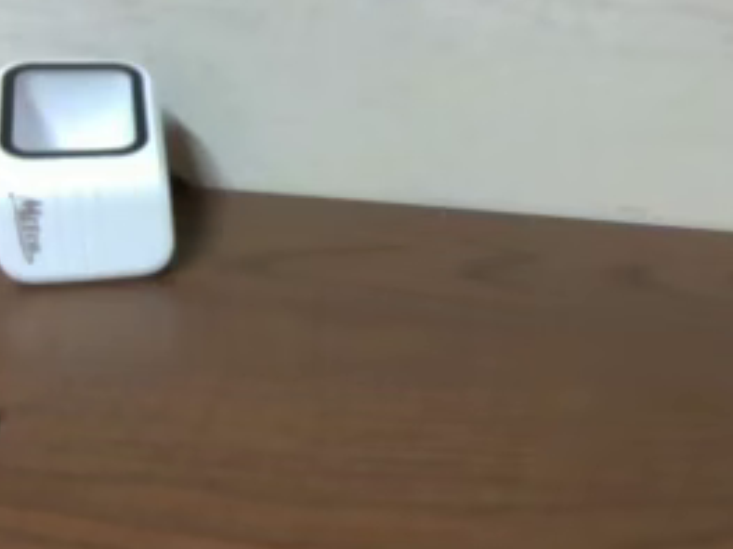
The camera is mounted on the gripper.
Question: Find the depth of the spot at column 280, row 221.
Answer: 58.5 cm

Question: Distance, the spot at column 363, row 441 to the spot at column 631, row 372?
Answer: 14.1 cm

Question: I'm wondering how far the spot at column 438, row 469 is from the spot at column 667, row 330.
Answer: 17.3 cm

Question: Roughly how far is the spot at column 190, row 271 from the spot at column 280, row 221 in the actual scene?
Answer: 8.2 cm

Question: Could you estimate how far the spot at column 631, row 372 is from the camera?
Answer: 43.2 cm

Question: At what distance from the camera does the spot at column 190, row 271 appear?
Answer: 52.3 cm

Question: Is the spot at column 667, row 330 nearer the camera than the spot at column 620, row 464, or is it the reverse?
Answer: The spot at column 620, row 464

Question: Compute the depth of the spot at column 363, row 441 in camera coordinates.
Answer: 38.6 cm

